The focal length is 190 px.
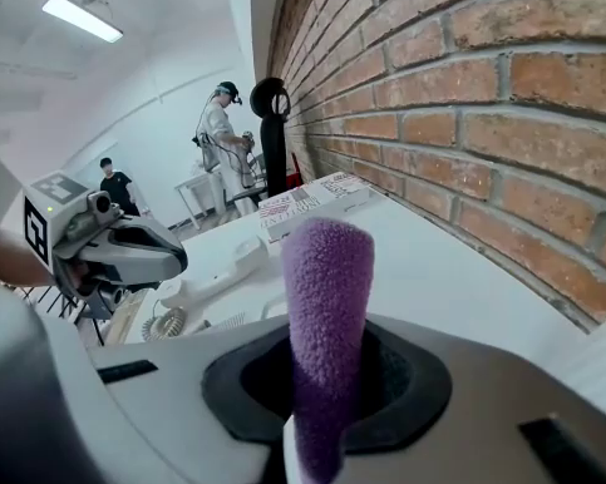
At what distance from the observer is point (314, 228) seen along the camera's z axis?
0.079 meters

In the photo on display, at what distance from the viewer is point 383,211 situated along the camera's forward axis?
0.356 m

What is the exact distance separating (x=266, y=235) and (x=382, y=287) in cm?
28.3

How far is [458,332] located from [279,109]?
0.970m

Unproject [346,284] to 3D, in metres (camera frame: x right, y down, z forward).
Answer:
(0.017, 0.017, 0.072)

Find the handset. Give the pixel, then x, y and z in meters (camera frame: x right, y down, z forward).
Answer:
(223, 277), at (-0.133, 0.061, 0.315)

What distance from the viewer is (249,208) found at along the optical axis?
73.93 inches

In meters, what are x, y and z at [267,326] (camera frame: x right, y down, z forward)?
(-0.017, 0.041, 0.089)

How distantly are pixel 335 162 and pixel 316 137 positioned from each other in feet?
0.699

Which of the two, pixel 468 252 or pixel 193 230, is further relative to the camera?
pixel 193 230

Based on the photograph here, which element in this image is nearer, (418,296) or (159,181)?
(418,296)

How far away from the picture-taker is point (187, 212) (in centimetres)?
309.0

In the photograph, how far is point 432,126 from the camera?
0.194 meters

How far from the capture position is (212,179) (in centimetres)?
239.4

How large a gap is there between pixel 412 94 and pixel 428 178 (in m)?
0.134

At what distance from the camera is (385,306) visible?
0.202m

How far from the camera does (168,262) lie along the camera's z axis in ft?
0.538

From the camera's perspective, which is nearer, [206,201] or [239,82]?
[239,82]

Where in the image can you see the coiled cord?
(159,326)
